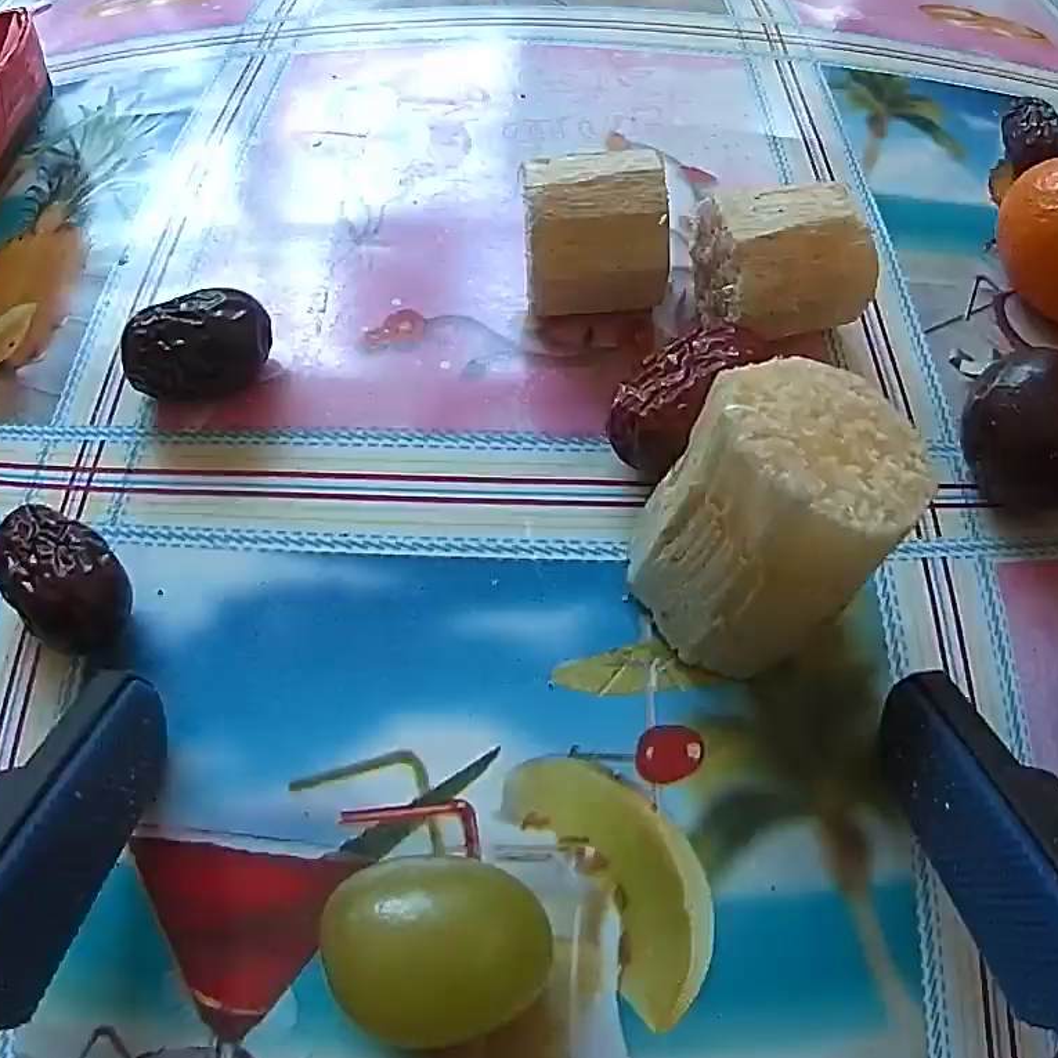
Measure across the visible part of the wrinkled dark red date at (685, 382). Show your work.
Physical span: about 2.8 cm
Opposite edges: (618, 455), (738, 325)
Span in the image = sqrt((738 - 618)^2 + (455 - 325)^2) = 177 px
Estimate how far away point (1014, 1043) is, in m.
0.08
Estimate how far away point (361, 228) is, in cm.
16.7
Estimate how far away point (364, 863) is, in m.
0.10
